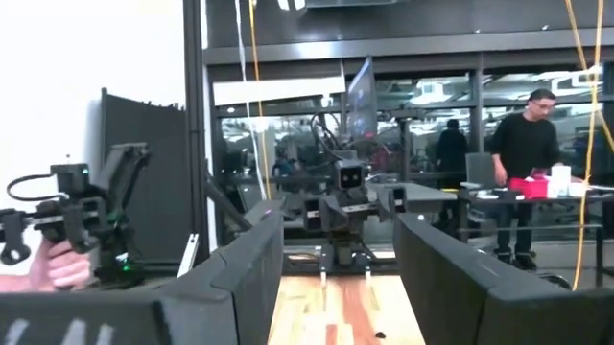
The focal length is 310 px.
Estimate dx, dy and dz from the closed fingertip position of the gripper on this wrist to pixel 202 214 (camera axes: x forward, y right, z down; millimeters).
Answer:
(669, -286, 84)

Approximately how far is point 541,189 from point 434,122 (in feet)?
5.178

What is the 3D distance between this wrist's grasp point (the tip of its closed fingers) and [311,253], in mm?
816

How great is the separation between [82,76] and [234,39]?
1.769m

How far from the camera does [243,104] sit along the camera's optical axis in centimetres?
402.7

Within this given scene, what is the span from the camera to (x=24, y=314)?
37 mm

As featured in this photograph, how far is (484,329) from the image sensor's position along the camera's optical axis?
6.0 cm

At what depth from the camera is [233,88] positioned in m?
4.031

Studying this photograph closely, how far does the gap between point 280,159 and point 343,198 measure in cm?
315.9

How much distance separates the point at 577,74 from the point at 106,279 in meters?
4.528

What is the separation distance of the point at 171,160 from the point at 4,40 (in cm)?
143.6

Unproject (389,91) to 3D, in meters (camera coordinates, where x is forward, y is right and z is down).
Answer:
(3.761, 0.920, -0.981)

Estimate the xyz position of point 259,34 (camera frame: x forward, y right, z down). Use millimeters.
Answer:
(3722, -645, -1650)

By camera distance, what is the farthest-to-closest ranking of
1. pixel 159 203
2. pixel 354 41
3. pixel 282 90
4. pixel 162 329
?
pixel 282 90
pixel 354 41
pixel 159 203
pixel 162 329

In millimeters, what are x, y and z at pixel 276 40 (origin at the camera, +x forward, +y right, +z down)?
(3701, -436, -1571)

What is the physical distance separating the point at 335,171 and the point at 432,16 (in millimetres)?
3534

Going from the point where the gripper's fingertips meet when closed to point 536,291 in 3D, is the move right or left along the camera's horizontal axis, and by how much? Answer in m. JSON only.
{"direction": "right", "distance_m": 0.031}

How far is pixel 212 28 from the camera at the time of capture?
3.785m

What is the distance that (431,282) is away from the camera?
8.0 cm

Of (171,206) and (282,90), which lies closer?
(171,206)

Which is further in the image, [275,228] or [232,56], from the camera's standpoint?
[232,56]

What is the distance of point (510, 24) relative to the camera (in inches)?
130.89

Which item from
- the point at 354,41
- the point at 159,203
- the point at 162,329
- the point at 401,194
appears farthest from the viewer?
the point at 354,41

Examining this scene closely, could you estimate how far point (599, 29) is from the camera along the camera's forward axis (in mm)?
3234

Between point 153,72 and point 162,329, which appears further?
point 153,72

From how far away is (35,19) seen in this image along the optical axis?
2.201 metres

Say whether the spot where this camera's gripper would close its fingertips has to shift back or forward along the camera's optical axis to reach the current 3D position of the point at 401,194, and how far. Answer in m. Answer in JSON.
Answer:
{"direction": "forward", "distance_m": 0.450}
